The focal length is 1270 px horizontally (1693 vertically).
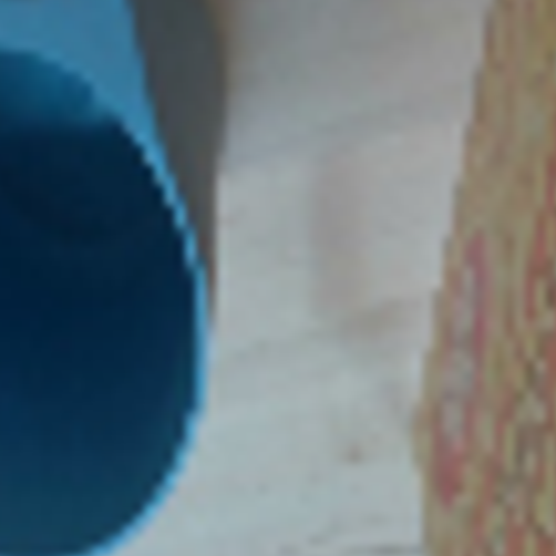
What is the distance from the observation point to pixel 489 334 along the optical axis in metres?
0.288

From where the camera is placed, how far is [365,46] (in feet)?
1.086

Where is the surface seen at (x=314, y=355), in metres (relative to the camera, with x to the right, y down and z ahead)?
(0.010, 0.016, 0.356)

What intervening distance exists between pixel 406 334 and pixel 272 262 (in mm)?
41

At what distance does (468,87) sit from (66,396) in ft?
0.401

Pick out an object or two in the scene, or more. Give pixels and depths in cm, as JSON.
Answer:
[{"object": "blue cup", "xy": [15, 252], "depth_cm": 33.0}]

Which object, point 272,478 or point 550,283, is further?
point 272,478

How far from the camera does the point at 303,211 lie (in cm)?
34.4

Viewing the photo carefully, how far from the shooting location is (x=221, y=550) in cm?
37.4

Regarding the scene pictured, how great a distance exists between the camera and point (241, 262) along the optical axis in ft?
1.142

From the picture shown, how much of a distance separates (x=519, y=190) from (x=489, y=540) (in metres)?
0.057

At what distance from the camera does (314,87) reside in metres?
0.334

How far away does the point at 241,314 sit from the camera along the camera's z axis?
0.353 m

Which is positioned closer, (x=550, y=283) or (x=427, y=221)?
(x=550, y=283)

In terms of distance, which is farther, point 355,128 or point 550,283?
point 355,128

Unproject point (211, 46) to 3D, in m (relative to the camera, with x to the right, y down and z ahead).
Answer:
(-0.017, -0.043, 0.320)

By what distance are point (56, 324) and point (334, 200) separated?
0.079 m

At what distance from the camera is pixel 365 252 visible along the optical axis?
13.69 inches
